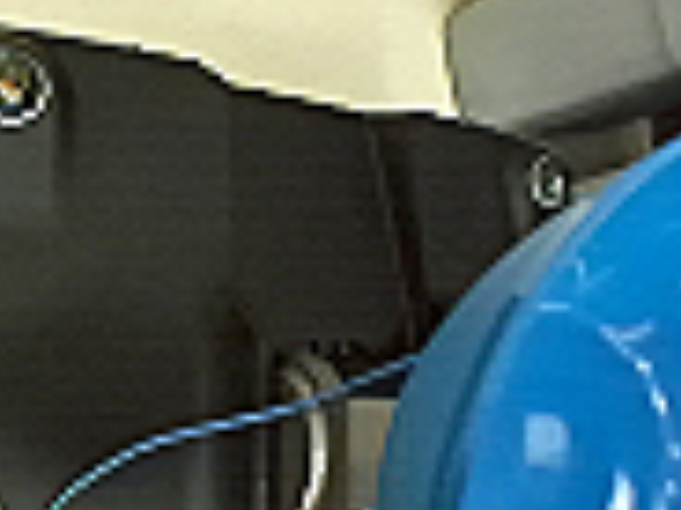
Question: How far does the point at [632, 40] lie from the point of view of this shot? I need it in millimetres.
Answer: 861 millimetres

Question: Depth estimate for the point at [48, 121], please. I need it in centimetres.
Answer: 45.2 centimetres

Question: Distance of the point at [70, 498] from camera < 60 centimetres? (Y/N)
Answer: Y

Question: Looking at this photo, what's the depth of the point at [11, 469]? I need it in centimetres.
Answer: 38.3 centimetres

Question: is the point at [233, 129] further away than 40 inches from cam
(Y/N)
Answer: N

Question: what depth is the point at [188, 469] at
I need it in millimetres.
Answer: 433 millimetres

